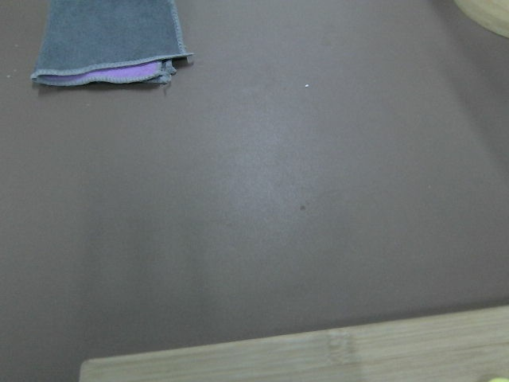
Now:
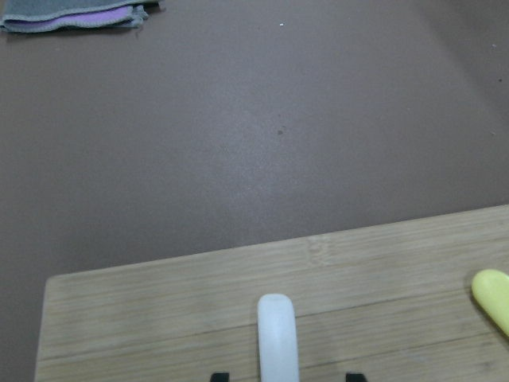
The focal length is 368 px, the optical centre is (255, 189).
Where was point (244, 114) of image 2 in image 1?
[268, 185]
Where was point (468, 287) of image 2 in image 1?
out of view
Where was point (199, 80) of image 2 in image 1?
[225, 146]
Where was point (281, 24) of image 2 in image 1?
[306, 85]
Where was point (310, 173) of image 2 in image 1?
[331, 253]
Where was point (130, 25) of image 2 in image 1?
[159, 80]
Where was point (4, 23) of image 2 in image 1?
[37, 77]
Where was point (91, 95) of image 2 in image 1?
[121, 158]
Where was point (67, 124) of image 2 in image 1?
[98, 189]
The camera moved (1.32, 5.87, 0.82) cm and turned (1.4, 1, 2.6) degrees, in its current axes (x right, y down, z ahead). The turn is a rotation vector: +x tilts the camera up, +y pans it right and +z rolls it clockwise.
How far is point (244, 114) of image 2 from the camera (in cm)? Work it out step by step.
Same point in image 1: (268, 185)
Lens distortion: small
Corrected for the turn = (268, 185) rotated by (-1.4, -1, -2.6) degrees = (262, 194)
Shift in y = 194 − 114 = 80 px
Pixels from centre = 194 − 189 = 5 px
Depth = (focal length × move down − pixels from centre × move ahead) / shift = (368 × 5.87 − 5 × 0.82) / 80 = (2160.16 − 4.1) / 80 = 2156.06 / 80 = 27.0 cm
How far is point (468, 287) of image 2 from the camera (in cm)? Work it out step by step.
Same point in image 1: out of view, so can't triangulate
Depth ≈ 18.7 cm
